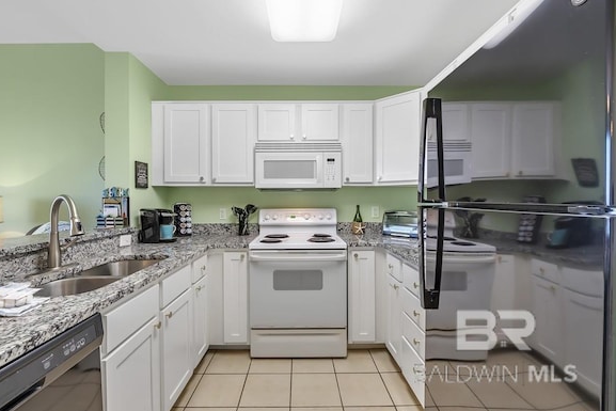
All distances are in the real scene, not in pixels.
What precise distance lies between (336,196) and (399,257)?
1.12 metres

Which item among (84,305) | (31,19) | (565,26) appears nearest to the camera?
(565,26)

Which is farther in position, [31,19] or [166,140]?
[166,140]

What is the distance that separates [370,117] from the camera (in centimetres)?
288

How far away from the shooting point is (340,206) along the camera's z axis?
3.20 m

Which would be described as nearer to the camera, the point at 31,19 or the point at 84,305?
the point at 84,305

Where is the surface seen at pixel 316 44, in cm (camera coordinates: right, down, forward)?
(6, -117, 226)

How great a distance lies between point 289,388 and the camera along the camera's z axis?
6.99ft

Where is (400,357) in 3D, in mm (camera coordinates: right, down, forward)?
(655, 1073, 2241)

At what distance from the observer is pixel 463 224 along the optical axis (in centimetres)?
95

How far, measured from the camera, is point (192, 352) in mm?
2141

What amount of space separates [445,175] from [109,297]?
128 centimetres

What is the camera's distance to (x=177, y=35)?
212 cm

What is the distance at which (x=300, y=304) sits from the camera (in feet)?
8.13

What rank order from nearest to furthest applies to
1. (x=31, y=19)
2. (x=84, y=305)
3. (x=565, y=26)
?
(x=565, y=26) < (x=84, y=305) < (x=31, y=19)

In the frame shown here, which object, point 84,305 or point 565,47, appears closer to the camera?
point 565,47

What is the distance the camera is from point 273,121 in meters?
2.84

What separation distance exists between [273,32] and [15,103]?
2791 millimetres

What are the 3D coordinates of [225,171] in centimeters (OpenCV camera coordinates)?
(-76, -32, 285)

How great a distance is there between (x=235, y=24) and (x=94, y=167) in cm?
200

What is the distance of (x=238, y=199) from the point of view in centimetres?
315

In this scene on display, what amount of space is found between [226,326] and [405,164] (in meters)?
2.03

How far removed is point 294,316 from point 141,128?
6.60ft
